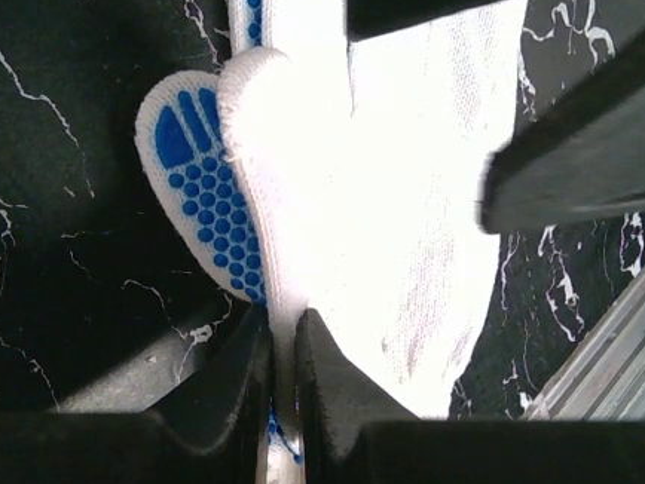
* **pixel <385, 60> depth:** 17.4 cm
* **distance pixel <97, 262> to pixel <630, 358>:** 31.5 cm
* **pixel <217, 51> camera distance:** 14.7 cm
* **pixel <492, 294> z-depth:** 24.3 cm
